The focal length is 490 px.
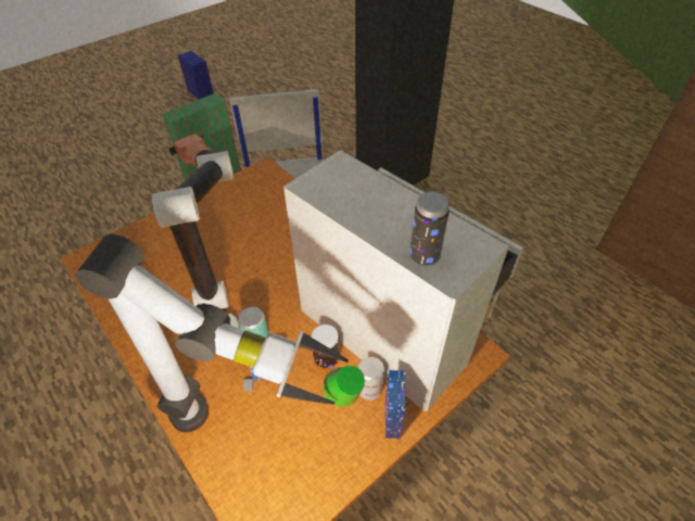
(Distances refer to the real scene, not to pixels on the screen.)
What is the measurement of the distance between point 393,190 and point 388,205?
5.4cm

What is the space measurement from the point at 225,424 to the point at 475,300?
72.4 centimetres

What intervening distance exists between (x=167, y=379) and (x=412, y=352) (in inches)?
21.99

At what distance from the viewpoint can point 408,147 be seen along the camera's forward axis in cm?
286.3

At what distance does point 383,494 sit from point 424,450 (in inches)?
9.60

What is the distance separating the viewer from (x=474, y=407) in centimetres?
216.3

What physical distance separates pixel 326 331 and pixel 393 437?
0.32 meters

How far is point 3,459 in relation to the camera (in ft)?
6.70

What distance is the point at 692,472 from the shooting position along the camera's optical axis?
6.463 feet

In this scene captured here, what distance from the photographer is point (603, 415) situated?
2.13m

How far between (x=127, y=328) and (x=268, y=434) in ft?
1.66

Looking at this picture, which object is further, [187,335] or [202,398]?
[202,398]

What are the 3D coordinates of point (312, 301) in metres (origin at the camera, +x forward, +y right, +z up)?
(1.411, -0.102, -0.117)

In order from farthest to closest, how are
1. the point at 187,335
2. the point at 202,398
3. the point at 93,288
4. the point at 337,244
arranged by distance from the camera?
1. the point at 202,398
2. the point at 337,244
3. the point at 187,335
4. the point at 93,288

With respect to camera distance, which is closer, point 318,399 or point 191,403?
point 318,399

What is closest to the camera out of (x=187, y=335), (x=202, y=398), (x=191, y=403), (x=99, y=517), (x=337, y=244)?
(x=187, y=335)

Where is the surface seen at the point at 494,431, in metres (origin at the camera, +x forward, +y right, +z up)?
(2.092, 0.629, -0.732)

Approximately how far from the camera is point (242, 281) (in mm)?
1591

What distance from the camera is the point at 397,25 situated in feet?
7.35

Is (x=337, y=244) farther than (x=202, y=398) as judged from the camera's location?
No

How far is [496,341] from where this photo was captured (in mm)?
2384

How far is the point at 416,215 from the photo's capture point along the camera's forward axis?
2.943 ft

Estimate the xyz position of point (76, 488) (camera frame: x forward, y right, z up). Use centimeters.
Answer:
(196.1, -108.6, -91.7)
